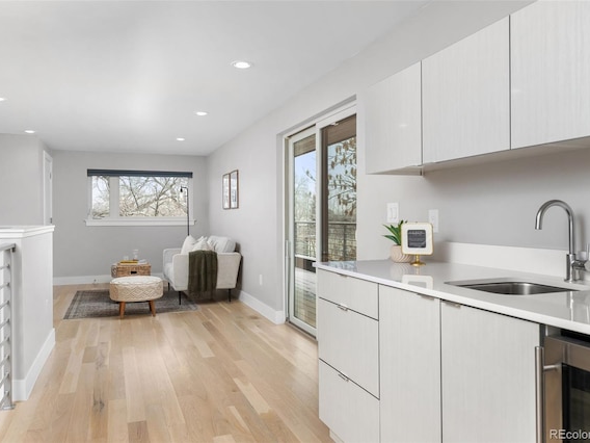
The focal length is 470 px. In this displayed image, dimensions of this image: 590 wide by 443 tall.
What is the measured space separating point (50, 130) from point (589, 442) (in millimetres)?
6568

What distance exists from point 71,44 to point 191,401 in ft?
8.09

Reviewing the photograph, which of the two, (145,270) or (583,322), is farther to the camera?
(145,270)

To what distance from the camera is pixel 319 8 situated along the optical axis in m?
2.69

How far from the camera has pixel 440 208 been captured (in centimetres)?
258

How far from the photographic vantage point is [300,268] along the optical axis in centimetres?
476

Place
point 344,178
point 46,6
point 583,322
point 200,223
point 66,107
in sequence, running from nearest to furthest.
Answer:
1. point 583,322
2. point 46,6
3. point 344,178
4. point 66,107
5. point 200,223

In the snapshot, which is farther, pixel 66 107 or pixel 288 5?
pixel 66 107

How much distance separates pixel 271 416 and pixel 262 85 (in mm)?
2759

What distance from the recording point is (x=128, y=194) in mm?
8459

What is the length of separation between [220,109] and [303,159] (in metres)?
1.13

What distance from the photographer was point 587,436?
118cm

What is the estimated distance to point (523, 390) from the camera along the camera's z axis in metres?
1.26

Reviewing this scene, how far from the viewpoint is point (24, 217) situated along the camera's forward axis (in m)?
6.49

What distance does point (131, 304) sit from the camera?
6115 mm

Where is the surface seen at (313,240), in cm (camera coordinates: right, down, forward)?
(17, 18, 445)

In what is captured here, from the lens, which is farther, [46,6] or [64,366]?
[64,366]

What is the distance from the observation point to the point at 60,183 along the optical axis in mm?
7915

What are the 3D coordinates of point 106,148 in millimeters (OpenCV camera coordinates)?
(-3102, -1204, 7742)

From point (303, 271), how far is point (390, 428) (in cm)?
286

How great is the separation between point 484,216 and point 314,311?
243cm

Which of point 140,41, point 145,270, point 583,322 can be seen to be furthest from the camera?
point 145,270

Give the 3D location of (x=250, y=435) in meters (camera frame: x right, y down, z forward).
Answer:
(-0.23, 1.10, 2.43)
